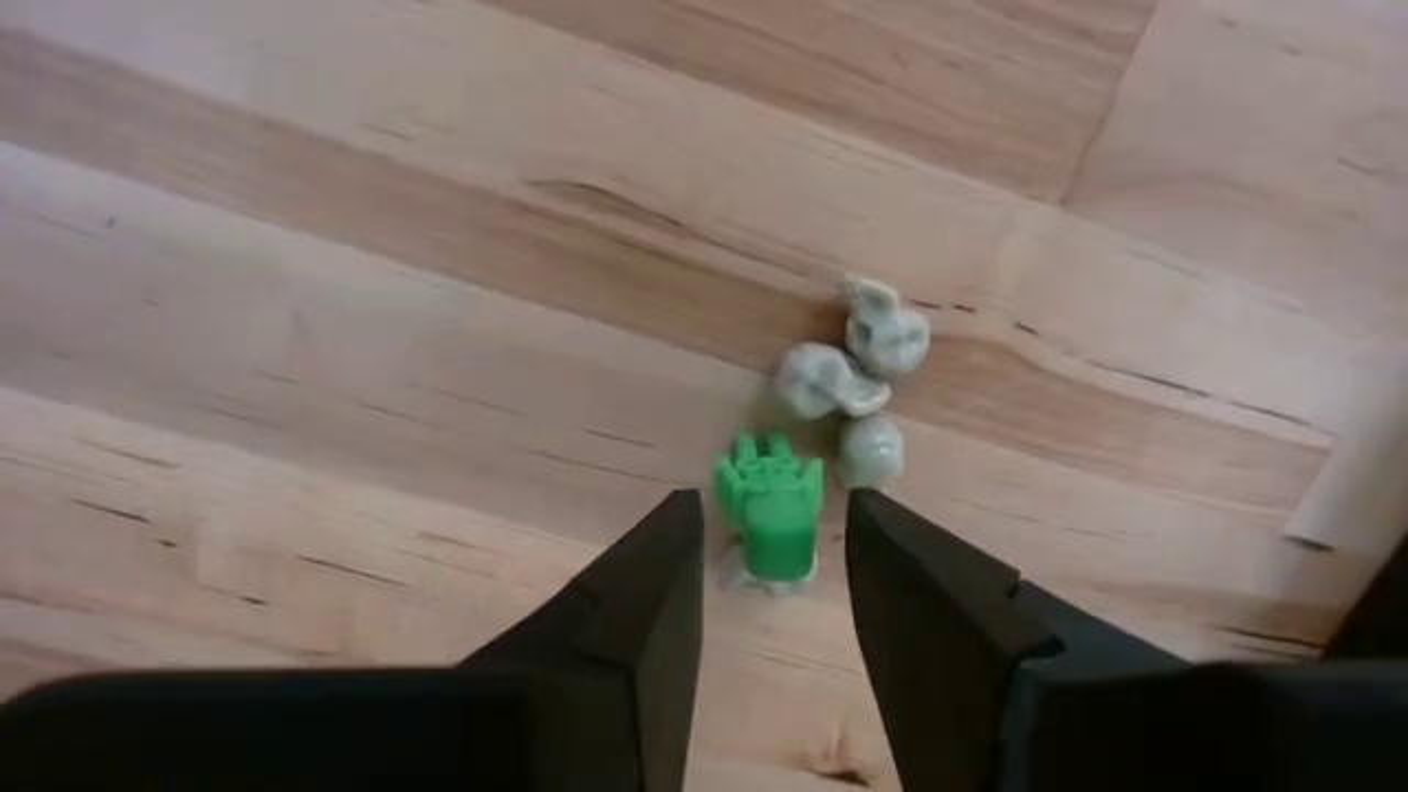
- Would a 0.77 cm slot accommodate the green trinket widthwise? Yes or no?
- No
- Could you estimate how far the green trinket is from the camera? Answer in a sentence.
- Along the camera's viewing axis, the green trinket is 11.4 cm out.
